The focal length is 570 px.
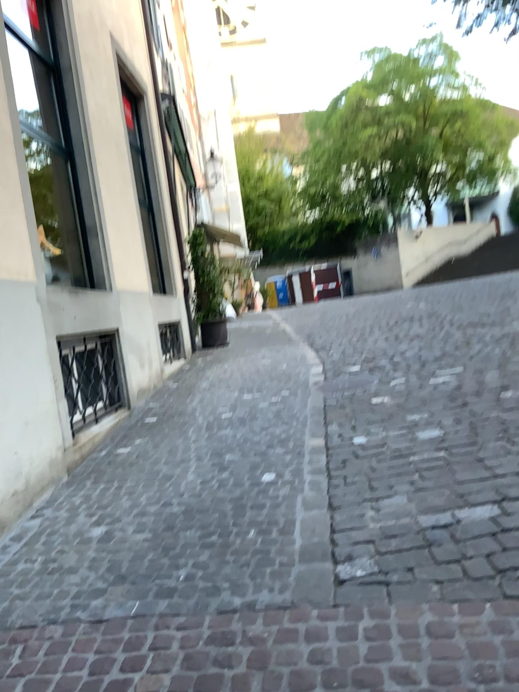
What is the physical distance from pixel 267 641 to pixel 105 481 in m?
2.20

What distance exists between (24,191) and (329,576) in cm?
325

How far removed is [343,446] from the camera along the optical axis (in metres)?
3.93

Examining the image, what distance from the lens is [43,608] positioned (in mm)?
2447

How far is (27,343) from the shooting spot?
149 inches

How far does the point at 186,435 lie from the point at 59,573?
6.87 ft

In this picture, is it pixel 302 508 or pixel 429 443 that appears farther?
pixel 429 443

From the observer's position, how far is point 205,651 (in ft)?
6.61

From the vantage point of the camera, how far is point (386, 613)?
206cm

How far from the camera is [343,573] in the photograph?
2.38 metres

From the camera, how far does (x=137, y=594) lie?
2.44 m

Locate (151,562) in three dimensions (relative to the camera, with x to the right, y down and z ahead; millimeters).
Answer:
(-502, 1052, 2695)

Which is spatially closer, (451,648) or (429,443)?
(451,648)

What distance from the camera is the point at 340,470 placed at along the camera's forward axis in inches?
137

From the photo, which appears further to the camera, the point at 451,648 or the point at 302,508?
the point at 302,508

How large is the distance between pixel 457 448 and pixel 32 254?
3.10 metres

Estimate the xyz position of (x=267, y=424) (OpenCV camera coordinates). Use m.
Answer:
(0.08, 0.71, 4.72)

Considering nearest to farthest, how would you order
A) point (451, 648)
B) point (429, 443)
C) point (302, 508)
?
point (451, 648) → point (302, 508) → point (429, 443)

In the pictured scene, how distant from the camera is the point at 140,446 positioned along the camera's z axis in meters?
4.65

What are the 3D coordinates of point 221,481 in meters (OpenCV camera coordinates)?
(-0.23, 0.90, 3.61)

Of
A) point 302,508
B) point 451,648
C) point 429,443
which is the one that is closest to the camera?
point 451,648

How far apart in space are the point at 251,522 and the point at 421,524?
2.81ft

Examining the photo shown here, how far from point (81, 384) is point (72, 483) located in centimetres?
102
